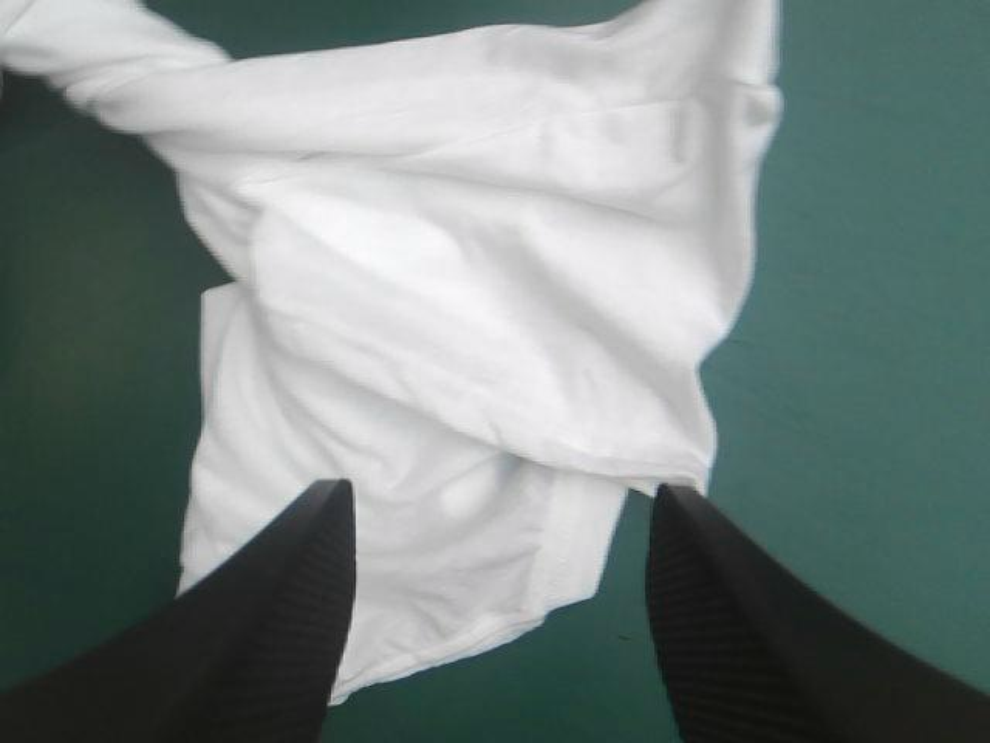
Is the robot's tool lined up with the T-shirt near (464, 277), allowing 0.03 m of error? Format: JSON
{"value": true}
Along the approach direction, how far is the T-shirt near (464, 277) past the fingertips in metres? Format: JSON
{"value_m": 0.181}
